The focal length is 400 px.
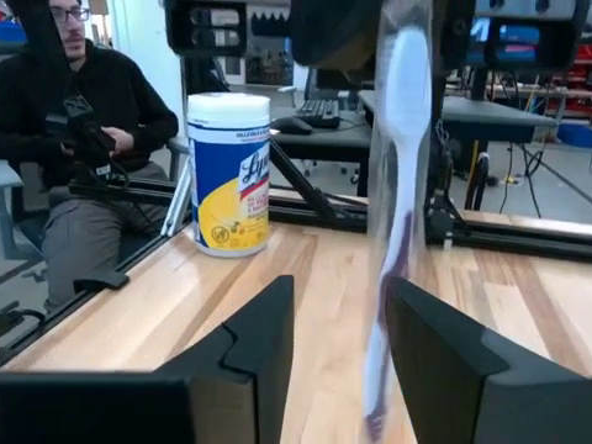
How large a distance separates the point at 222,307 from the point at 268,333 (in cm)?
39.5

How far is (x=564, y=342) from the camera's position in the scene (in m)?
0.42

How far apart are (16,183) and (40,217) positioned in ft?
1.18

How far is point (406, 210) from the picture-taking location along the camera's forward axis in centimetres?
11.9

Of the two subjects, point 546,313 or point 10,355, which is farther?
point 546,313

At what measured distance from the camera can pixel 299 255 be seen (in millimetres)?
571

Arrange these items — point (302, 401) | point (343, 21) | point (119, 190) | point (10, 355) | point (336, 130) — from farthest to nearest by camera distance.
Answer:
point (336, 130) → point (119, 190) → point (10, 355) → point (302, 401) → point (343, 21)

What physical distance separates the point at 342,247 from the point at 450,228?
0.578 ft

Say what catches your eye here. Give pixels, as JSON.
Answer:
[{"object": "slim wrapped toothbrush", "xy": [394, 185]}, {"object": "seated person", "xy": [69, 147]}]

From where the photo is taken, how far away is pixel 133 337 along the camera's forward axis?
397 millimetres

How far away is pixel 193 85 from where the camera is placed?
2.029ft

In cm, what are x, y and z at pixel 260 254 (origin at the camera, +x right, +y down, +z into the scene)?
(-5.0, 4.7, 57.0)

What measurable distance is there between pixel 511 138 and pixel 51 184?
137.9 cm

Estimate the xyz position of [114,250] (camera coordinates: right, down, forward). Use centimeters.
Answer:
(-53.5, 8.6, 117.9)

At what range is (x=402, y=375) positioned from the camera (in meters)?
0.09

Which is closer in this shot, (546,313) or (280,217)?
(546,313)

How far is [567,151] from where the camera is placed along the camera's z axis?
5.11 m

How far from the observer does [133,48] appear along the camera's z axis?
3.66m
